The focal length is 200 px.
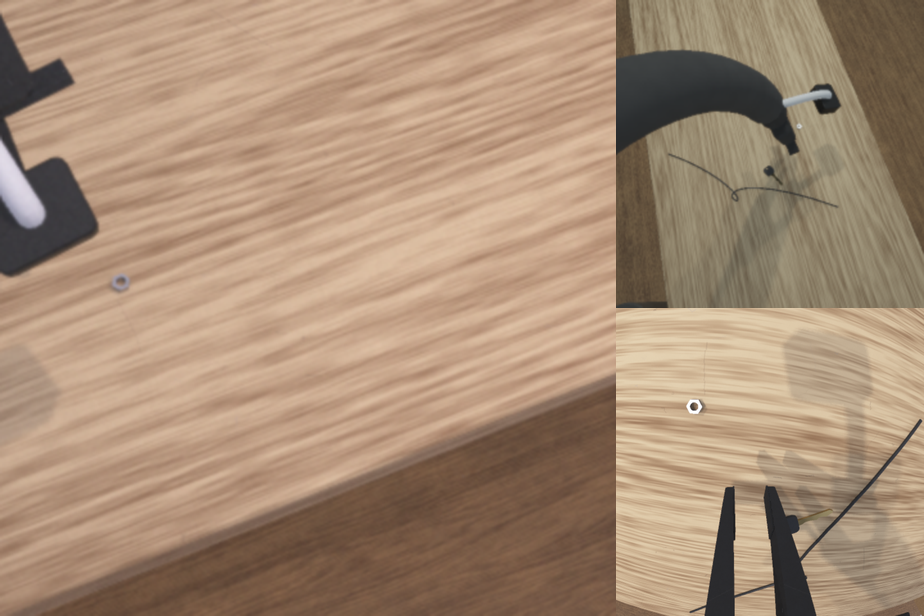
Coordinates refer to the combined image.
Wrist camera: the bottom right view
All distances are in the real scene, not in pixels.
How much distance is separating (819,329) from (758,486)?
0.426 ft

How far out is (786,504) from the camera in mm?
172

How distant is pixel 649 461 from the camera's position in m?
0.141

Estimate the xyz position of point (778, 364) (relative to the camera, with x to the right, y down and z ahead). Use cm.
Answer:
(0.8, -6.6, 12.9)

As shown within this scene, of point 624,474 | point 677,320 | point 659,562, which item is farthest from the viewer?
point 659,562

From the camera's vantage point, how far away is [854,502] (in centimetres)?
17.7

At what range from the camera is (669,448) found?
0.140 m

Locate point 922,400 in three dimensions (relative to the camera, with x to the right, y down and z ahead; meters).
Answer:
(0.152, -0.057, 0.153)

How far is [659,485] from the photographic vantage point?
0.493 ft

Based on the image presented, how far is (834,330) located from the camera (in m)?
0.123

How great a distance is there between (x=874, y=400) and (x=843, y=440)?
0.043 m

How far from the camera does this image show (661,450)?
140 millimetres

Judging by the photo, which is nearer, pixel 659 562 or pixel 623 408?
pixel 623 408

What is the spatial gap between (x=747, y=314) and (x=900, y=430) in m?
0.158

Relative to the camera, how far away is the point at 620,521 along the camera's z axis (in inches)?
6.28

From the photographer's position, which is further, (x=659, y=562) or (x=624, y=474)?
(x=659, y=562)

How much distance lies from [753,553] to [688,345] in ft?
0.635
